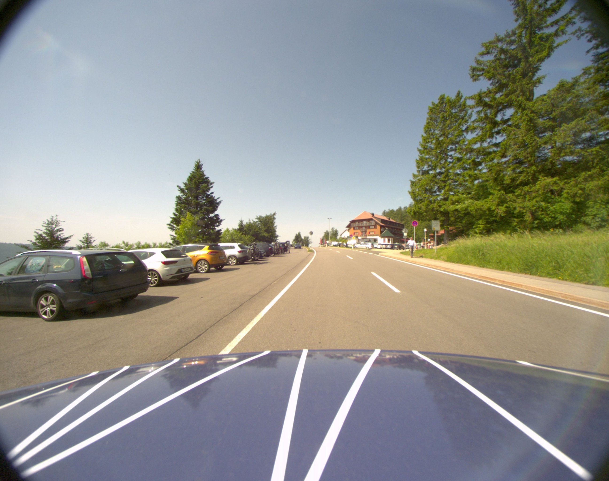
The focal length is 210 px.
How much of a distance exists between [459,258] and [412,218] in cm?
1436

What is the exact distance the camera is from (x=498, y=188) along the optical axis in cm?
1995

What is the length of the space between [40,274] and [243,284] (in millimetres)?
5220

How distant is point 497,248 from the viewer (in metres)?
11.1

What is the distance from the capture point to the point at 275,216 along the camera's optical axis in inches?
2120

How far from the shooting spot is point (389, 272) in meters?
11.0

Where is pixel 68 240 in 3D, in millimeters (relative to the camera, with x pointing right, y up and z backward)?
(-21592, 201, -19496)

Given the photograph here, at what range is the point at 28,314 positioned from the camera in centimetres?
457

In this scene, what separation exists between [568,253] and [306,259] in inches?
596

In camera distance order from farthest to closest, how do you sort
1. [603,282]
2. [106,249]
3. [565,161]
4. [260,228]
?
[260,228] > [106,249] > [565,161] > [603,282]

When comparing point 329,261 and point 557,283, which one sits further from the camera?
point 329,261

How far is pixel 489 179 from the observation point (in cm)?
1957

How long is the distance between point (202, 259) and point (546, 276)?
15.0 m

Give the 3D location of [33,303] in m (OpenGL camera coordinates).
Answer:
(-5.76, -1.29, -4.52)

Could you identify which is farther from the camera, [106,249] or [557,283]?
[106,249]

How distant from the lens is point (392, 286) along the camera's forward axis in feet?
25.0

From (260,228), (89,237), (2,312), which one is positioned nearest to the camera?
(2,312)

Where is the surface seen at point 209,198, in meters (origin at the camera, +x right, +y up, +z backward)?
(-11.09, 5.12, -24.72)

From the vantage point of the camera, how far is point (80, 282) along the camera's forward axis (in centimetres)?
448

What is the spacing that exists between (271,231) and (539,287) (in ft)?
161

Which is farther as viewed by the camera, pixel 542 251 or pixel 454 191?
pixel 454 191

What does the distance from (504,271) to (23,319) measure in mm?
17033

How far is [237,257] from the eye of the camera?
14.9 m
